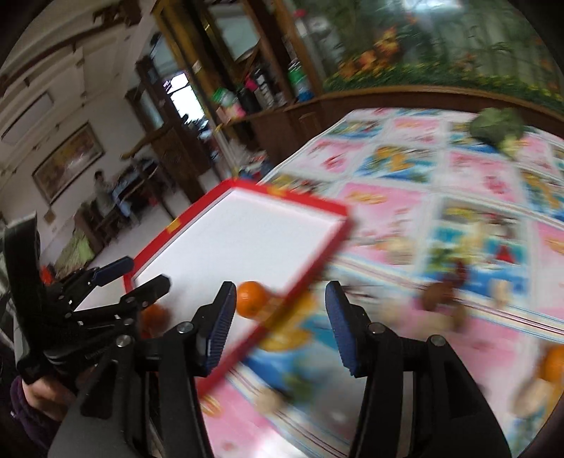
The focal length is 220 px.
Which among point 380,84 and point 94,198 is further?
point 94,198

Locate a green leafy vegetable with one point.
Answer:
(497, 127)

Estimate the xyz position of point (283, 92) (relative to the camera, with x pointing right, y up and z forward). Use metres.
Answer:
(0.027, 1.057, 1.391)

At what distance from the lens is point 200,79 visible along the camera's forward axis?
164.4 centimetres

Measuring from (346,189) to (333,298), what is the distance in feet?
0.78

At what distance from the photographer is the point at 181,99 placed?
153.57 inches

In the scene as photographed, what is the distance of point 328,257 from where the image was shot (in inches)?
8.48

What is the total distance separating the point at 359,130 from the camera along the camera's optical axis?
0.46m

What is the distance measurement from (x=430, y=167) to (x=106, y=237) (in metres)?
4.55

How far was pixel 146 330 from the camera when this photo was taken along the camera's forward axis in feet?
0.69

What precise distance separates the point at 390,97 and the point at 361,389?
4.387ft

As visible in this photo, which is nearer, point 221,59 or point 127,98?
point 221,59

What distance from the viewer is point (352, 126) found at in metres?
0.49

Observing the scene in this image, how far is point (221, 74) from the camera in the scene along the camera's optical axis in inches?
66.05

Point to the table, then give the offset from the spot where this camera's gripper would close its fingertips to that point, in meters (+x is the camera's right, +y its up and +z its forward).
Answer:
(405,197), offset (0.161, 0.082, 0.116)

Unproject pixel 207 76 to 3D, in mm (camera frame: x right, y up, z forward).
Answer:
(-683, 1486, 1590)

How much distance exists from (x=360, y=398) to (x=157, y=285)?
0.18 m

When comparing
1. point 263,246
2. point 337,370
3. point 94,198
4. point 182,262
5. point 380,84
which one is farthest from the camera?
point 94,198

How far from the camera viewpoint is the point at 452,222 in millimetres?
186
